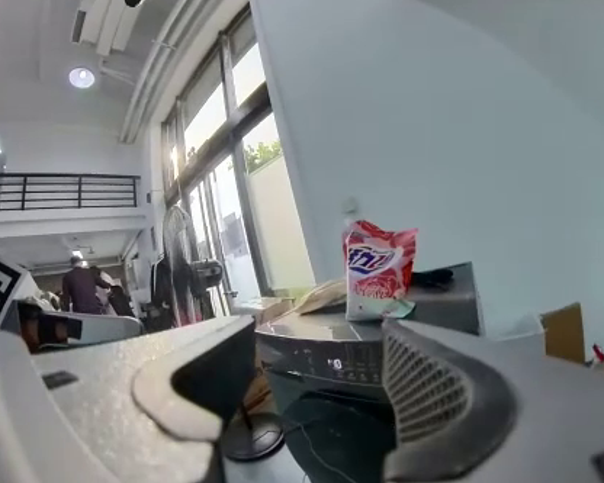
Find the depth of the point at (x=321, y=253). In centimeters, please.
Estimated at 138.9cm.
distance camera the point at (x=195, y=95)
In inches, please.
Around 119.1in.
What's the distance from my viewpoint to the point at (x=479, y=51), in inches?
That's 24.0in.
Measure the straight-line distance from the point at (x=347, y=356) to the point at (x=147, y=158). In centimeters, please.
Roughly 521.3cm in a straight line.
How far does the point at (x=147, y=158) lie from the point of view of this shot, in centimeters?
The point at (x=147, y=158) sits about 394.2cm away.
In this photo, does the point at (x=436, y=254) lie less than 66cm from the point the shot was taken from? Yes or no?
No
